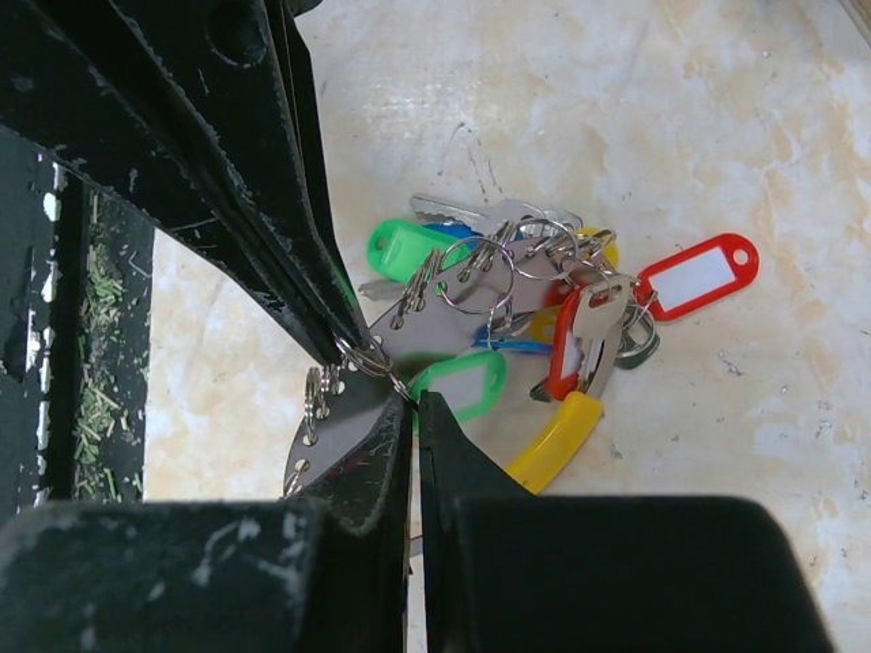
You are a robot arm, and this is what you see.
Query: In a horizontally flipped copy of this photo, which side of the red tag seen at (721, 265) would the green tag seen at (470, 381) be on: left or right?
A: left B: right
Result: B
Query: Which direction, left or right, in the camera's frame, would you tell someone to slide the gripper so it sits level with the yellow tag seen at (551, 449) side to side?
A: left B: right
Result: B
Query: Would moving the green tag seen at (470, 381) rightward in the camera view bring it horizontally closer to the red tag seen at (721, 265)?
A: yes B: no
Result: A
